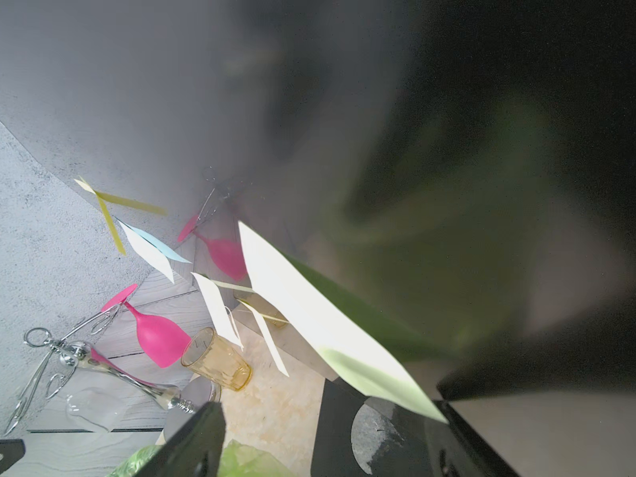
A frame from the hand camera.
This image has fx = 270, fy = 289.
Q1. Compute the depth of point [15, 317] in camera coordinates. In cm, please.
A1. 53.1 centimetres

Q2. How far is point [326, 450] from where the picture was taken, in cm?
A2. 38.1 centimetres

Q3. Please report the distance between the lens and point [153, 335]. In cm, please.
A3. 55.1 centimetres

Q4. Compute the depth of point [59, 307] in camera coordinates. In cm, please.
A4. 57.9 centimetres

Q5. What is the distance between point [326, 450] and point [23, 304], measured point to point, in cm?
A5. 63.4 centimetres

